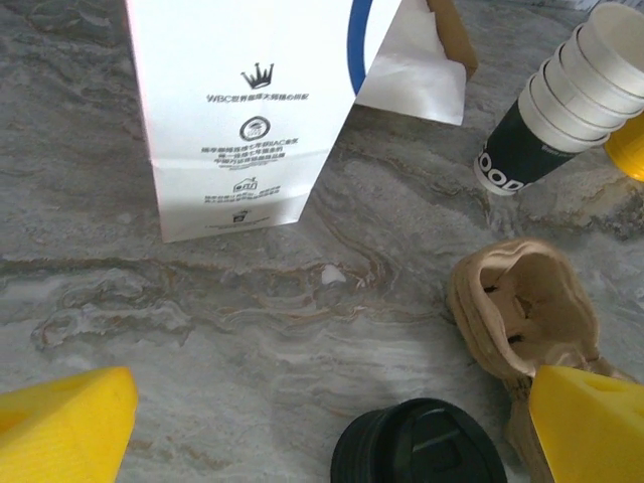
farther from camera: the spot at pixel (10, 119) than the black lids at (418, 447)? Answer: Yes
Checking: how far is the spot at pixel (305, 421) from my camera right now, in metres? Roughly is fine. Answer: 0.29 meters
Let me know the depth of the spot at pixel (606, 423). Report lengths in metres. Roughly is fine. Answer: 0.07 meters
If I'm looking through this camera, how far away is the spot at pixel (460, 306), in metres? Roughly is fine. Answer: 0.31 meters
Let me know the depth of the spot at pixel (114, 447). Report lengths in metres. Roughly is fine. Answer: 0.09 meters
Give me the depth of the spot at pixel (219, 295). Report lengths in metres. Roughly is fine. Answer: 0.32 meters
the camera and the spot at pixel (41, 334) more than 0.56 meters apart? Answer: No
